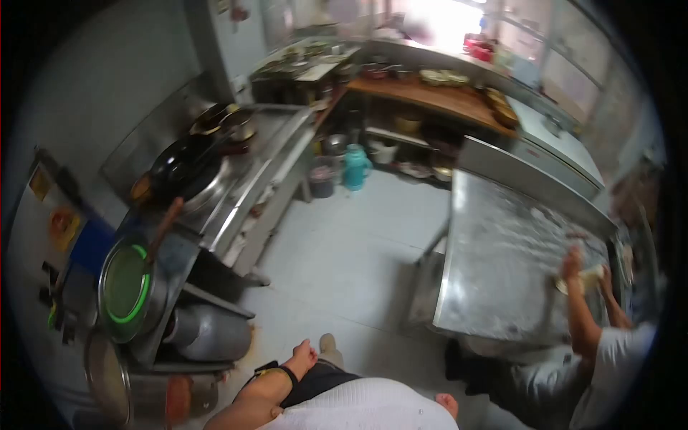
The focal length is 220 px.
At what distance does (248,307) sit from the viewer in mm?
1258

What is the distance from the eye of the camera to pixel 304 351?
51.5 centimetres

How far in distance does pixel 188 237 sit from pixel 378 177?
4.753 ft

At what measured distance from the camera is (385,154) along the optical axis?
5.343ft

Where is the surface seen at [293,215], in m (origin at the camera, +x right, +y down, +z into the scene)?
(-0.325, -0.041, 1.625)

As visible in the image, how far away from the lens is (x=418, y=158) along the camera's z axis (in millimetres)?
1627

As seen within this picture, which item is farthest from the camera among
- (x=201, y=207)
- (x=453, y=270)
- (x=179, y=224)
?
(x=201, y=207)

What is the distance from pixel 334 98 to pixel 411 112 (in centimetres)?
63.0

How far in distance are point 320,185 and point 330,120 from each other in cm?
65.8

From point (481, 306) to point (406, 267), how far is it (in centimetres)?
79.0

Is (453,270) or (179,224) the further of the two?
(179,224)

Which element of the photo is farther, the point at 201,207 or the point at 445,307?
the point at 201,207

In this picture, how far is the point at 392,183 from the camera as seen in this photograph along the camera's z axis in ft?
5.78

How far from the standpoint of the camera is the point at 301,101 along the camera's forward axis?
1.18 m

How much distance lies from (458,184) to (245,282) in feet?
4.18

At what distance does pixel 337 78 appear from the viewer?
161.7 cm

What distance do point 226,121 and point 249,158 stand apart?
0.27m

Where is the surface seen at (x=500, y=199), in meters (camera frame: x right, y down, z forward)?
(0.622, -0.079, 0.667)

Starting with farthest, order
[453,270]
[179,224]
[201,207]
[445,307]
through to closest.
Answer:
[201,207]
[179,224]
[453,270]
[445,307]

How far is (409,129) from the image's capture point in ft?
4.90

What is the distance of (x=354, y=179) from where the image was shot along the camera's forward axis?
1636 mm

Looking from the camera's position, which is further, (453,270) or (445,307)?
(453,270)

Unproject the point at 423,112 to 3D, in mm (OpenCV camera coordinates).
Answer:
(624, -773, 1355)
